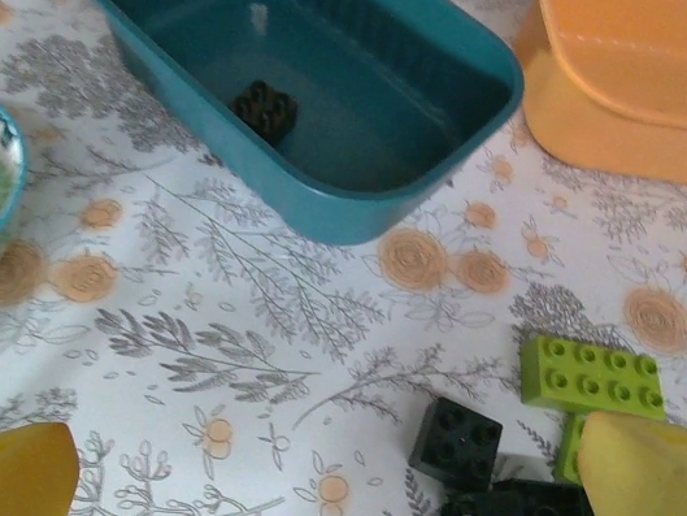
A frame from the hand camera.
left or right: which way does the small black plastic bricks go to reach the single black square brick at <264, 107>? Left.
Estimate the width of one of the small black plastic bricks: is it below 2 centimeters? No.
To land on the single black square brick at <264, 107>, should the small black plastic bricks move up or down on screen? Up.
